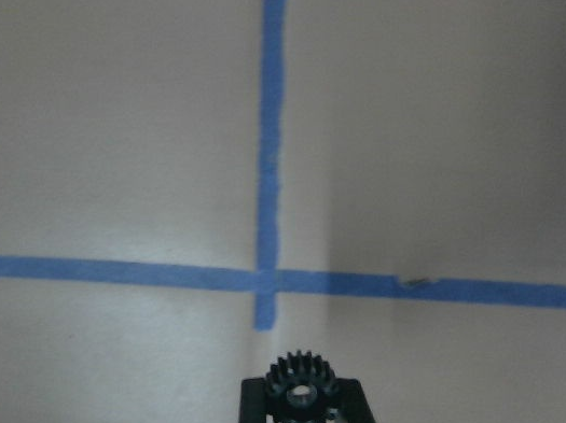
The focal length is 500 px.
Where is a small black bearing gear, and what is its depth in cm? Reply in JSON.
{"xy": [300, 381], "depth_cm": 14.9}
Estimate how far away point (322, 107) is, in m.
0.205
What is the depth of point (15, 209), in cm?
22.3
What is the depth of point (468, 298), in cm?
20.9
